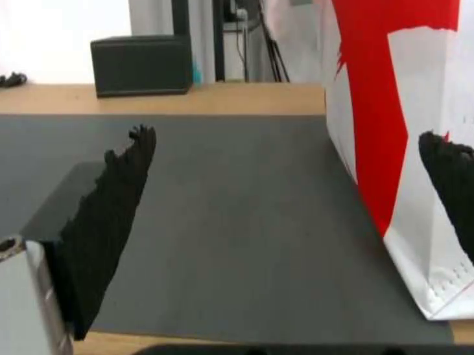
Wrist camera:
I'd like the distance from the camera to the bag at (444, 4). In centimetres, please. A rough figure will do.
Maybe 17 centimetres.

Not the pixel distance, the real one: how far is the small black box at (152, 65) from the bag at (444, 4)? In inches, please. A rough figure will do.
approx 25 inches

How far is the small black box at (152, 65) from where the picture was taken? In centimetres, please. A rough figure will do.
That's 71 centimetres.

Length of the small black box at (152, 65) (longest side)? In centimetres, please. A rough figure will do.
Maybe 22 centimetres.

